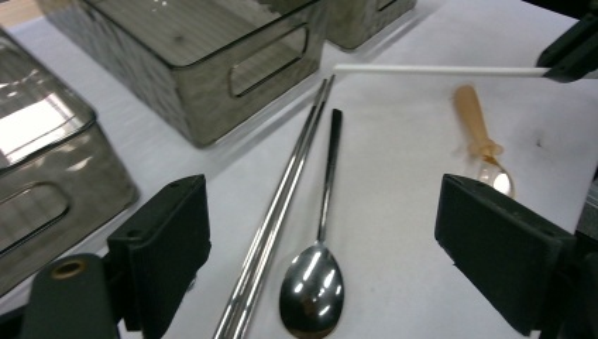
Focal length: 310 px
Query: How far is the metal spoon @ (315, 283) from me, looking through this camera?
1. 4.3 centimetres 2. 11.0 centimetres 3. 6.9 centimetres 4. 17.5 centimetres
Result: 4. 17.5 centimetres
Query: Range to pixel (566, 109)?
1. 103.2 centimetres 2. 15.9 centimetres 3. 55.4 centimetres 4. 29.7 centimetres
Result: 4. 29.7 centimetres
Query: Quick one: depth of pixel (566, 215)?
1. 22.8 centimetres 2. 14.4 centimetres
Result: 1. 22.8 centimetres
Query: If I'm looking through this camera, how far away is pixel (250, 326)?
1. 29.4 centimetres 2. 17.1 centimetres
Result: 2. 17.1 centimetres
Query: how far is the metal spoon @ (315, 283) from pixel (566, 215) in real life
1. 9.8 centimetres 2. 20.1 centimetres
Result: 2. 20.1 centimetres
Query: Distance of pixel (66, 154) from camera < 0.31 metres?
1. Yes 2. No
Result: 1. Yes
